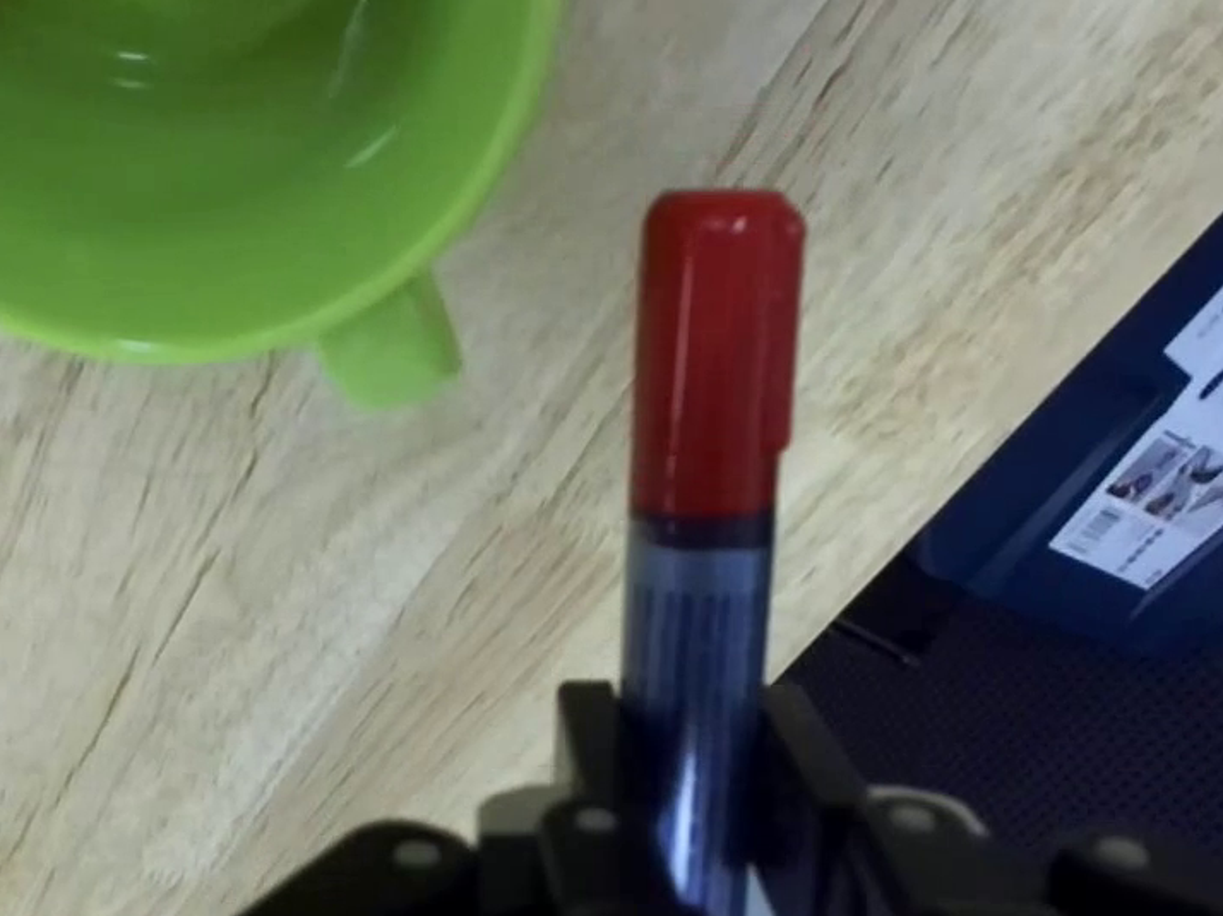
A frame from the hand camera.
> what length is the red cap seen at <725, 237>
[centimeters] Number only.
3.6
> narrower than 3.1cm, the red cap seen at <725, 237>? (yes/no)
yes
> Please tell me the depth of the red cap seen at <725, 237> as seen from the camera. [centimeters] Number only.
13.9
